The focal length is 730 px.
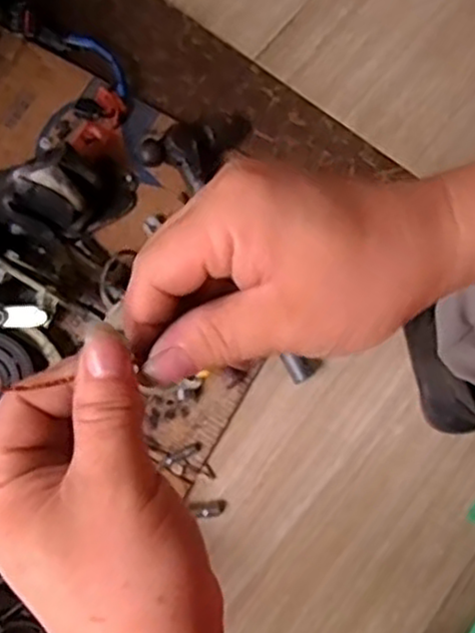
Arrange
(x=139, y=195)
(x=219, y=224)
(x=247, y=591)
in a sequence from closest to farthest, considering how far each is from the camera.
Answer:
(x=219, y=224) → (x=247, y=591) → (x=139, y=195)

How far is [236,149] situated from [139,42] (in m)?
0.197

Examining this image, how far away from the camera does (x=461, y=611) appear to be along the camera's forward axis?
2.551 feet

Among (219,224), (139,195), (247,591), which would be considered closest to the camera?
(219,224)

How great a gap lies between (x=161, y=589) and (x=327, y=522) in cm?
60.3

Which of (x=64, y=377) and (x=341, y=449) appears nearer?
(x=64, y=377)

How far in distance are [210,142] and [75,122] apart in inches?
6.69

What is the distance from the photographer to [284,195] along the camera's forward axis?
0.248 m

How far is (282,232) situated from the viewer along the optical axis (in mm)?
247

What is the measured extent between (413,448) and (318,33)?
541mm

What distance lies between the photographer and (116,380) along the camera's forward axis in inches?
9.88

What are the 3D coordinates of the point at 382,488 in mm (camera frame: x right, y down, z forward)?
(160, 191, 814)

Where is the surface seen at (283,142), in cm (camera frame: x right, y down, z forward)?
(5.6, -21.5, 92.0)

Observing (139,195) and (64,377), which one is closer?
(64,377)

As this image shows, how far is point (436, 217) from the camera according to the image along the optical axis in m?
0.265

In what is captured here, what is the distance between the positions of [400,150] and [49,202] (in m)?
0.432

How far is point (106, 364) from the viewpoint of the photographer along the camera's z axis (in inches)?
9.93

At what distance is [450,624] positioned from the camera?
0.774 metres

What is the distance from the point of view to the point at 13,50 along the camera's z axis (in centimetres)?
91.1

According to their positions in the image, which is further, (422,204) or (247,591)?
(247,591)

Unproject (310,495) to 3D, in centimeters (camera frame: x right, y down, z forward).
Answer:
(7.9, 19.7, 80.3)

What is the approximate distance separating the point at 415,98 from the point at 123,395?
81.2cm

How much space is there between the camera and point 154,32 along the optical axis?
37.29 inches
